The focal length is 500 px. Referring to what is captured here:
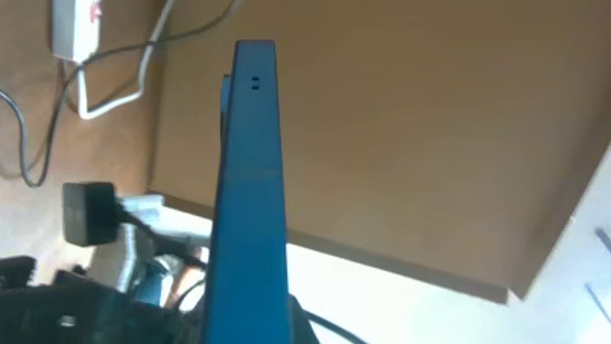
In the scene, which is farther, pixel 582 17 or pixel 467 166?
pixel 467 166

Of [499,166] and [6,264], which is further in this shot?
[499,166]

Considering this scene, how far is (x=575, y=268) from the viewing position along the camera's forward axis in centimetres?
285.4

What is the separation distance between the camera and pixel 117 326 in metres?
0.28

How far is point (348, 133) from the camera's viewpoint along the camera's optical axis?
0.91 m

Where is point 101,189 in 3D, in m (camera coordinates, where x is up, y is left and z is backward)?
(-0.012, 0.135, -0.316)

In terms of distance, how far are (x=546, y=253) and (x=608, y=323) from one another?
235.9cm

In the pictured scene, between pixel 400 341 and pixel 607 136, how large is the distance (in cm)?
248.8

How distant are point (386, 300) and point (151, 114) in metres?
2.40

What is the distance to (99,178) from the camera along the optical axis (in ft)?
2.30

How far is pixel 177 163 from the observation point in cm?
97.4

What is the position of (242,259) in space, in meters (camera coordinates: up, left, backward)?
(-0.014, 0.010, -0.081)

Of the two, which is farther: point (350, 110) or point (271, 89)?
point (350, 110)

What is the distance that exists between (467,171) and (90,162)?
64.5 centimetres

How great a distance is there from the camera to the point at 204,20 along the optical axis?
33.43 inches

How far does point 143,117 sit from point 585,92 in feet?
2.44

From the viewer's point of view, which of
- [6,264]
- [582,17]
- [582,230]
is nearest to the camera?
[6,264]

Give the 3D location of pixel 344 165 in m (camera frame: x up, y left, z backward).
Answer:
(0.014, -0.070, -0.940)

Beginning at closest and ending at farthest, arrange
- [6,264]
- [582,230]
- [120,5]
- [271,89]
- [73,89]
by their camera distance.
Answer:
[271,89], [6,264], [73,89], [120,5], [582,230]

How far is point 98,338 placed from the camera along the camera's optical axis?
262 mm

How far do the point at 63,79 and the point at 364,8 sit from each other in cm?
50.0

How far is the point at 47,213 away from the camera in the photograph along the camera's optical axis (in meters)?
0.56

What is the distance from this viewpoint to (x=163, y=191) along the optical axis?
100.3 centimetres
